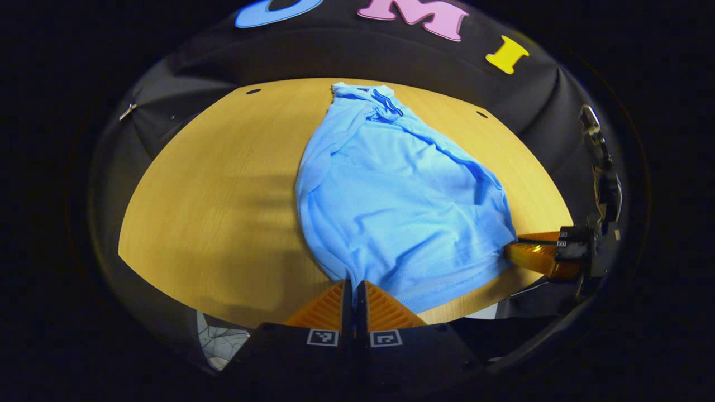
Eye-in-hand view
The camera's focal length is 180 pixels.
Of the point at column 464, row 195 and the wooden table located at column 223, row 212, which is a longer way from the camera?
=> the point at column 464, row 195
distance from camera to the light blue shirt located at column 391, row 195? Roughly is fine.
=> about 0.19 metres
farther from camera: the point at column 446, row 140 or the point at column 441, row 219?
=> the point at column 446, row 140
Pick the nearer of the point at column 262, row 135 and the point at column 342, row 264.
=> the point at column 342, row 264
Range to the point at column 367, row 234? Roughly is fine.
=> about 0.16 metres
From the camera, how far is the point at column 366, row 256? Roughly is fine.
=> about 0.15 metres
